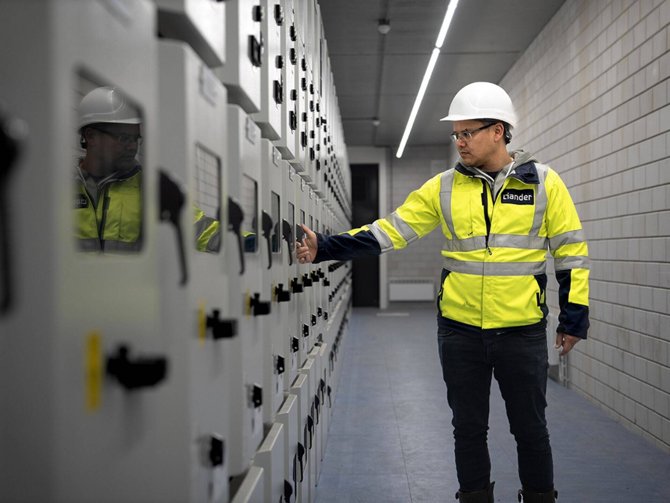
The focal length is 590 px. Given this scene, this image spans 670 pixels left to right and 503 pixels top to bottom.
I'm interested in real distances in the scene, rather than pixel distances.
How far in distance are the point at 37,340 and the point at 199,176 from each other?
1621 mm

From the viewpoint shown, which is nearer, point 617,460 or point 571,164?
point 617,460

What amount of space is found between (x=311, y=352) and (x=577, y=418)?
6.98ft

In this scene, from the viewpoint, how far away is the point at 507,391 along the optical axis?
85.4 inches

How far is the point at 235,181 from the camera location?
1234 mm

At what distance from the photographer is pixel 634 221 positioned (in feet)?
11.8

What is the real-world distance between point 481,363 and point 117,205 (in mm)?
1430

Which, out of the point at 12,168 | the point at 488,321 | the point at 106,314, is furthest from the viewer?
the point at 488,321

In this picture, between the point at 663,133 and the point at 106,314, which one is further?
the point at 663,133

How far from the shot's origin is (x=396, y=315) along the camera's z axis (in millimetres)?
10547

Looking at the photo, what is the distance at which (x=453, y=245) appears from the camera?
2248 millimetres

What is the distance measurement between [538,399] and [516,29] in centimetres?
440

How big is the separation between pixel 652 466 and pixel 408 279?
9.03 m

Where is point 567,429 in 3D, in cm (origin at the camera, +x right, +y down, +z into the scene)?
(148, 113, 369)

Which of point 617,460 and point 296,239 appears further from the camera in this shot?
point 617,460

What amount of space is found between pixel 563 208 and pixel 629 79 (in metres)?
2.01

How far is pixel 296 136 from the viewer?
2.36 m

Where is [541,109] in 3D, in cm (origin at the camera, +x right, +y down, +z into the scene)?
(196, -135, 553)

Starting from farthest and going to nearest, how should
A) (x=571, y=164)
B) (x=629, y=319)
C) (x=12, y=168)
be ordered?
1. (x=571, y=164)
2. (x=629, y=319)
3. (x=12, y=168)

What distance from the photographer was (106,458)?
704 mm

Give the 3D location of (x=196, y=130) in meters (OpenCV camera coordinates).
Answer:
(-0.22, -0.19, 0.94)

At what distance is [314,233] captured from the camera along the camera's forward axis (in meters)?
2.27

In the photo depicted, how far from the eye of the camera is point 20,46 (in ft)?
1.83
